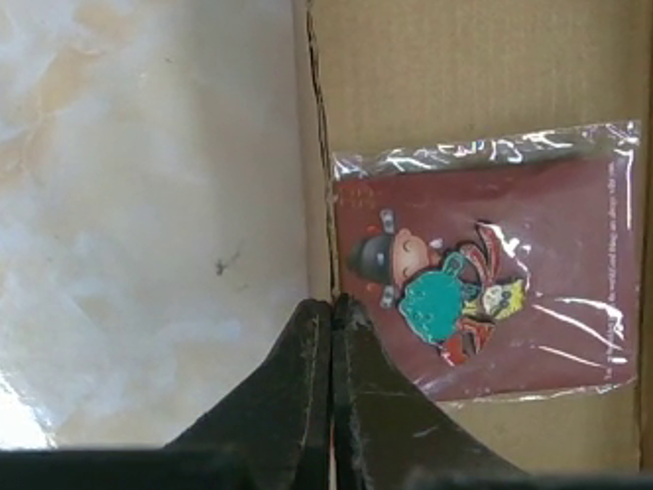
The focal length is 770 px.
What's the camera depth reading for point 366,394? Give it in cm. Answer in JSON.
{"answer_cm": 9.7}

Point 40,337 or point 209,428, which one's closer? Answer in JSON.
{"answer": "point 209,428"}

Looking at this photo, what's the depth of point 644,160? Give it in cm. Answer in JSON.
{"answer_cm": 18.6}

